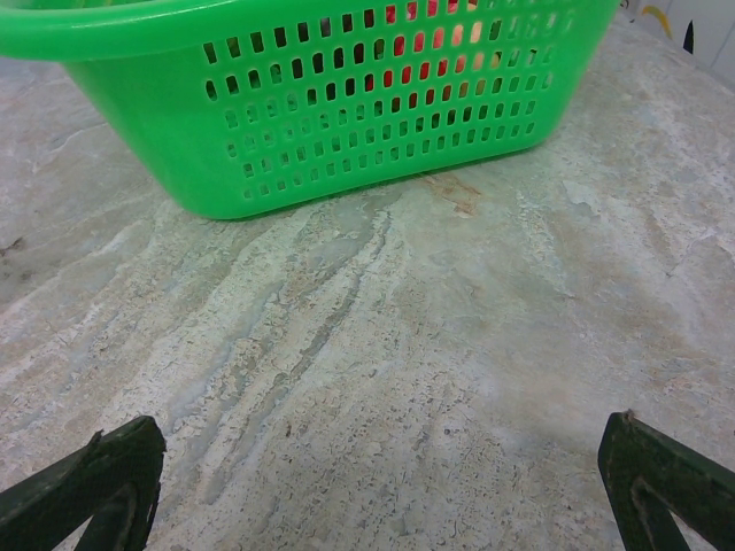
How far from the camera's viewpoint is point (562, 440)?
0.424ft

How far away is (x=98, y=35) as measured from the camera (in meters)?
0.111

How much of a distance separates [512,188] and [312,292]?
0.350ft

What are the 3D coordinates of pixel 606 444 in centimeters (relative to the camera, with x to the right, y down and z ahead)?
(4.9, 3.5, 9.2)

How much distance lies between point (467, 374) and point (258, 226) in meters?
0.113

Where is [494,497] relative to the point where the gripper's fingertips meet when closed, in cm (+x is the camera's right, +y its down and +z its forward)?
(3.1, 2.5, 2.5)

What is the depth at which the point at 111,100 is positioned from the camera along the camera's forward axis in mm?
142

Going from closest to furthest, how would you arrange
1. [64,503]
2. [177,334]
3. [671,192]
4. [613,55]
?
[64,503]
[177,334]
[671,192]
[613,55]

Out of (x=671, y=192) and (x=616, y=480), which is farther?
(x=671, y=192)

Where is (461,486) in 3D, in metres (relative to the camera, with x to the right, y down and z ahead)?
(0.024, 0.058, 0.123)

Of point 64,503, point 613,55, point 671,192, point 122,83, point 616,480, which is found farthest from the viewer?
point 613,55

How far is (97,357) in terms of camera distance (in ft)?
0.521

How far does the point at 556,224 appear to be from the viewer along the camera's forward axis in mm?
192

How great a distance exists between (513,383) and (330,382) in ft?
0.193

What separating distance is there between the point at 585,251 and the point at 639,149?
3.44 inches

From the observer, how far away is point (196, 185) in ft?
0.587

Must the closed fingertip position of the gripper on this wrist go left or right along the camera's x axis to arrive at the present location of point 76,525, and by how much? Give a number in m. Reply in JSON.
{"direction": "left", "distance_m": 0.048}

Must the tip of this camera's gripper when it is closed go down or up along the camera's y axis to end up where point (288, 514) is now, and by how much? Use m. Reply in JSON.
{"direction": "down", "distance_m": 0.030}

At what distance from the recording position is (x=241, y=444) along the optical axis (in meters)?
0.134

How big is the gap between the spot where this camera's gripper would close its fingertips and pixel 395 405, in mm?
46

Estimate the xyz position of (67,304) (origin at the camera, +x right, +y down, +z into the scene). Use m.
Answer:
(-0.121, 0.011, 0.177)

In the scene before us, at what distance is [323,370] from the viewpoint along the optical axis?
0.493 ft

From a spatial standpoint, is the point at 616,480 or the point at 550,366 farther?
the point at 550,366

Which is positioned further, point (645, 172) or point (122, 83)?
point (645, 172)

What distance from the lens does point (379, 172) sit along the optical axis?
20.4cm

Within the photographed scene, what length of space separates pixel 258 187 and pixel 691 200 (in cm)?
18.9

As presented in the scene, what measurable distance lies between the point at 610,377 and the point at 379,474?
79 mm
